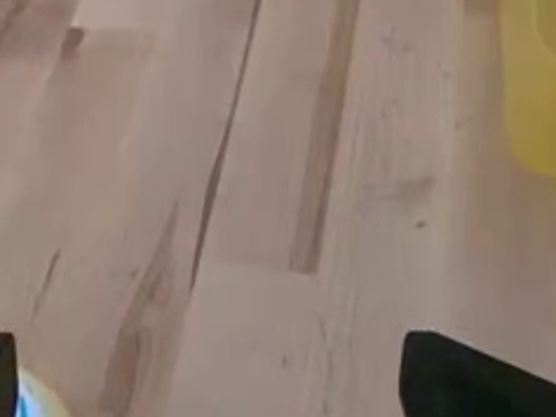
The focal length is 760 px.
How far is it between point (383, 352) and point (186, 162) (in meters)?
0.108

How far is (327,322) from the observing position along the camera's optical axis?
0.899ft

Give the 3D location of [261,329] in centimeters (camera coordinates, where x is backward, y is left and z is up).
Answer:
(-27.2, 0.7, -4.3)

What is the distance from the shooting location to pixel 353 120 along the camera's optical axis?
0.320 m

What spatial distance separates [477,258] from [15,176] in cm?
18.4

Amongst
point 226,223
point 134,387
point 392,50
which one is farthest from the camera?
point 392,50

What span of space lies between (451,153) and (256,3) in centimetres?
11.5

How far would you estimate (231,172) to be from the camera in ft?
1.009

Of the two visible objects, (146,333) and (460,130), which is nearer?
(146,333)

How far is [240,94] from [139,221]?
7.3 centimetres

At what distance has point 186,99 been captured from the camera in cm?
32.7

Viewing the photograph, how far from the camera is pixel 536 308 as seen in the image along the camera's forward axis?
0.277 metres

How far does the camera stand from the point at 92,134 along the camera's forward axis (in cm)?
31.8

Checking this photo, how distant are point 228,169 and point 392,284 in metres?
0.078

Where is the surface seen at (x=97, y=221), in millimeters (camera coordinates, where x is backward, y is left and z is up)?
(-296, 72, -5)

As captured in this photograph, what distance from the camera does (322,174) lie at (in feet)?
1.005

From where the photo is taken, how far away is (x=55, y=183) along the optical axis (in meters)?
0.305

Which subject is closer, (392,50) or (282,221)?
(282,221)

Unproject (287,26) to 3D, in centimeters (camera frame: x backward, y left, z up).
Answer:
(-34.7, -0.2, 8.1)

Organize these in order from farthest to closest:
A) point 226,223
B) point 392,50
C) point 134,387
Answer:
1. point 392,50
2. point 226,223
3. point 134,387

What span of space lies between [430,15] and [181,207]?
14.2 cm

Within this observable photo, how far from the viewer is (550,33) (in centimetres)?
33.6

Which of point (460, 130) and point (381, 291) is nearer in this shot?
point (381, 291)
